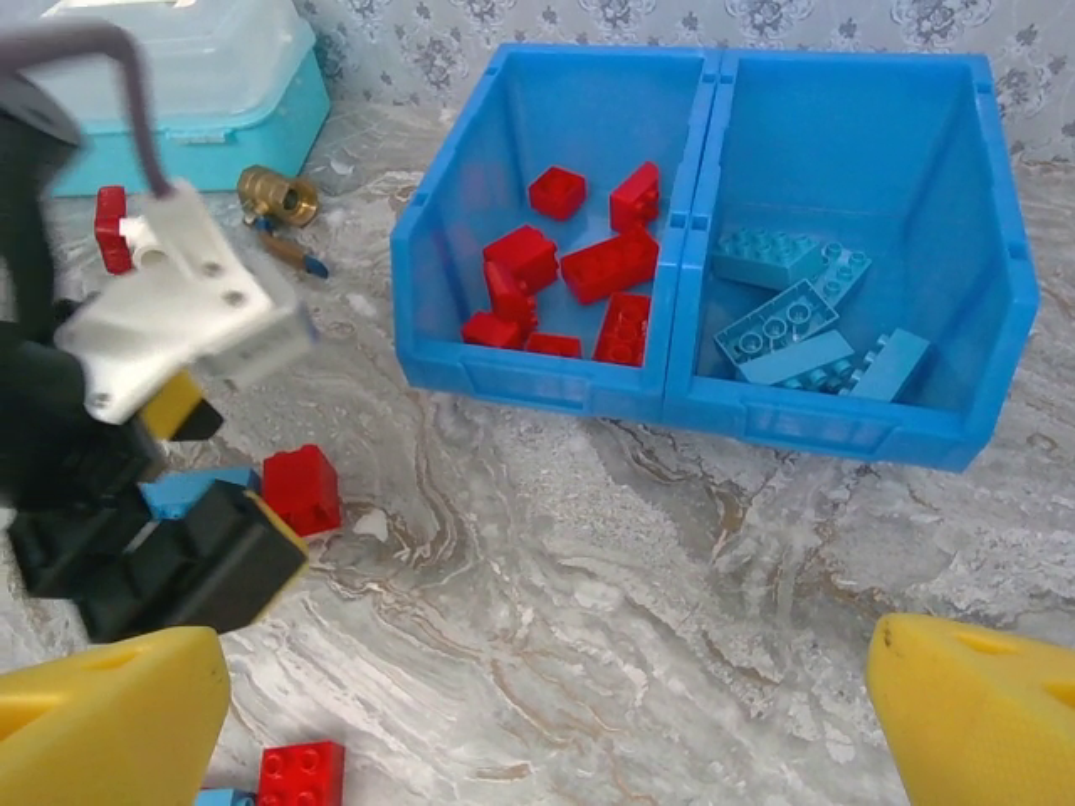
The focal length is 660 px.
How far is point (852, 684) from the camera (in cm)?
30.0
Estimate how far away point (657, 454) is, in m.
0.382
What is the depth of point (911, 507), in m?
0.346
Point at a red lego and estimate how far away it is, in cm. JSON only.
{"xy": [299, 486], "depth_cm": 35.8}
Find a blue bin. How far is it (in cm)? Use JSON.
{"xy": [595, 113], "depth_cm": 46.5}
